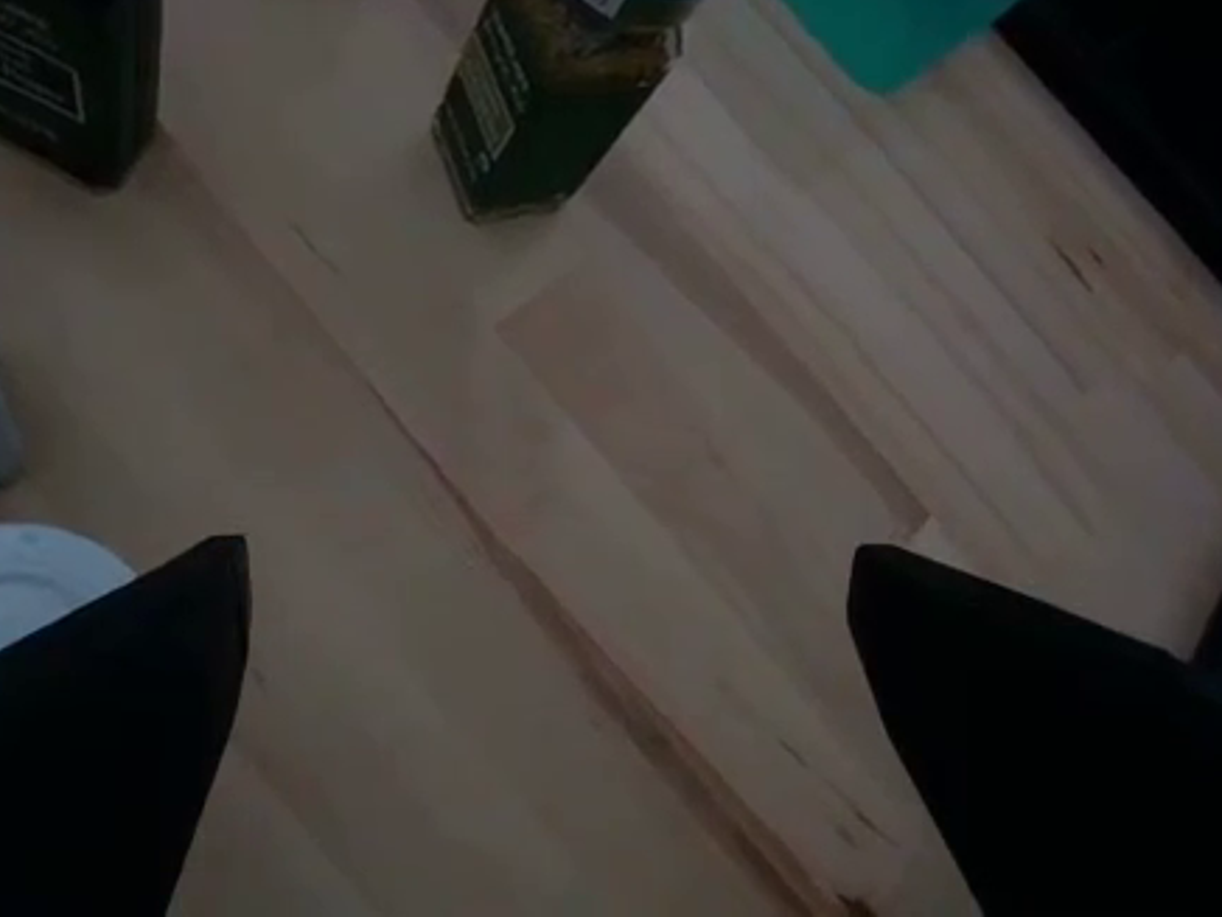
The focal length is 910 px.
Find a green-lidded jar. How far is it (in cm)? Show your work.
Location: (570, 51)
Edge pixels: (483, 13), (648, 96)
Span in the image = √((648 - 483)² + (96 - 13)²) = 185 px
Actual span ≈ 5.3 cm
Distance = focal length × actual span / span in the image = 910 × 5.3 / 185 = 26.1 cm
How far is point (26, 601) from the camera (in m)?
0.131
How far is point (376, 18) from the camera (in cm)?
32.6
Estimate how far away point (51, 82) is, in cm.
23.2
